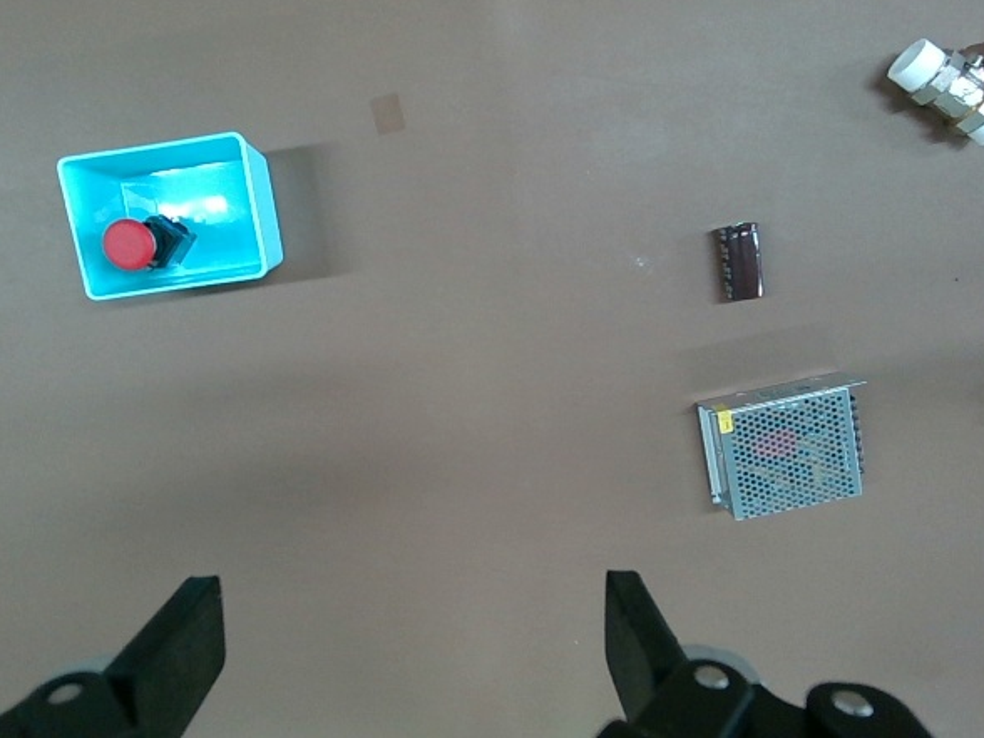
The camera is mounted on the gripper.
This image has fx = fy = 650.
- sideways and up-down gripper shift to the cyan bin located at 263,211: left: 14.4 centimetres, up: 13.5 centimetres
- sideways and up-down gripper shift to the red button located at 128,245: left: 23.6 centimetres, up: 10.7 centimetres
